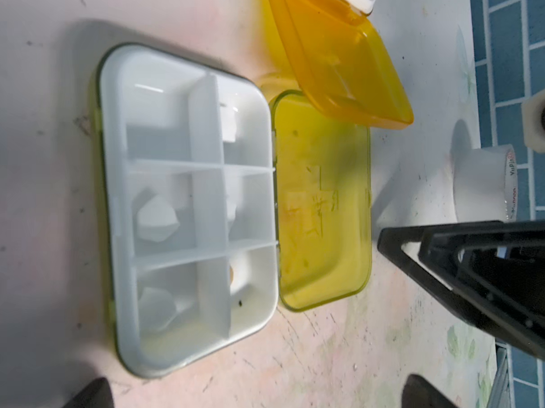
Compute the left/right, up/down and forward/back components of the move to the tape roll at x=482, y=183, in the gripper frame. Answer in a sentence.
The fingertips will meet the tape roll at x=482, y=183 after a gripper-frame move of 24.4 centimeters right, 3.6 centimeters down and 24.1 centimeters forward.

